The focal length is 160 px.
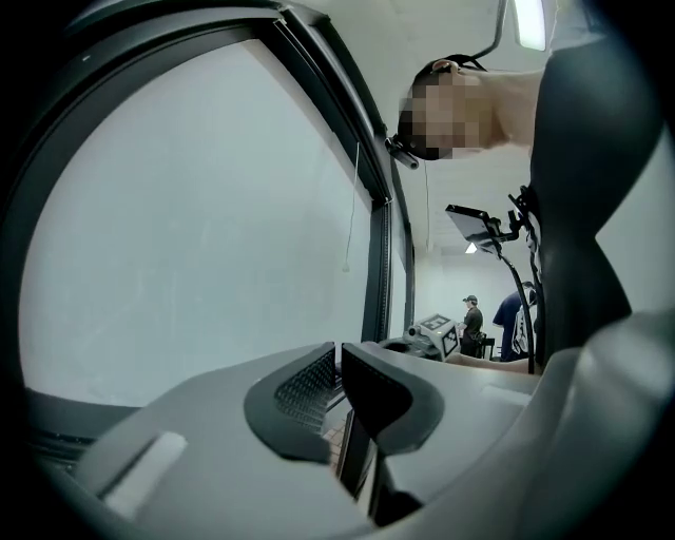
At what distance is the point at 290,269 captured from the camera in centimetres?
30.2

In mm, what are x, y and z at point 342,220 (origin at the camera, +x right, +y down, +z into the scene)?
(12, -155, 498)

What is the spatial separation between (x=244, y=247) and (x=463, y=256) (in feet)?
14.693

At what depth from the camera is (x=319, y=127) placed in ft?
1.256

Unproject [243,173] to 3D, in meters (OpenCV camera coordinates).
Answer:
(-0.150, -0.151, 0.207)

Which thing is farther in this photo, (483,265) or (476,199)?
(483,265)

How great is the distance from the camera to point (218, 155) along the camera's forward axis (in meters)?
0.167

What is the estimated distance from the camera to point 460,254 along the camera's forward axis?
335.7cm

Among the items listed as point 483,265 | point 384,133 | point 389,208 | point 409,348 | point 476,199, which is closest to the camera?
point 409,348

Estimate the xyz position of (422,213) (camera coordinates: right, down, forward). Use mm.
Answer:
(1395, -926, 2388)

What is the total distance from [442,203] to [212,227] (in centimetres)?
283.8

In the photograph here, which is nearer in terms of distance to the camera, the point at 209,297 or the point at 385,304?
the point at 209,297

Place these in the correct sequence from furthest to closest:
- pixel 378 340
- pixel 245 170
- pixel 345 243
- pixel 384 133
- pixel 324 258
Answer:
pixel 384 133 → pixel 378 340 → pixel 345 243 → pixel 324 258 → pixel 245 170

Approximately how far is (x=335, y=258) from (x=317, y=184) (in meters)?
0.212

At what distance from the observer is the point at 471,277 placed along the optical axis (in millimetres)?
3127

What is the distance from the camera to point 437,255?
3.527m

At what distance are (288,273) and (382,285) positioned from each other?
0.477m

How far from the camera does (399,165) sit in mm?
1576

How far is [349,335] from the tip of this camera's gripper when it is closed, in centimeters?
46.3

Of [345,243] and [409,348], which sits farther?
[345,243]

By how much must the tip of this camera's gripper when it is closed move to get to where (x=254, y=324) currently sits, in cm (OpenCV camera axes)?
(-14.0, 3.4, 11.7)

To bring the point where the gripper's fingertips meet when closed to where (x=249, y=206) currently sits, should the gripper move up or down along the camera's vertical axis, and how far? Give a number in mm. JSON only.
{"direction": "up", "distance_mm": 153}

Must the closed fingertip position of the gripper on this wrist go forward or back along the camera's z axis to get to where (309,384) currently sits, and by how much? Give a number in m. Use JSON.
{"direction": "back", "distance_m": 0.033}

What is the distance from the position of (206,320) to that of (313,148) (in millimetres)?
452

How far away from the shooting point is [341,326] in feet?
1.574

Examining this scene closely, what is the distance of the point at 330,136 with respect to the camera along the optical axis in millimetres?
441

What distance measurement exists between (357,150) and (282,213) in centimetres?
43.5
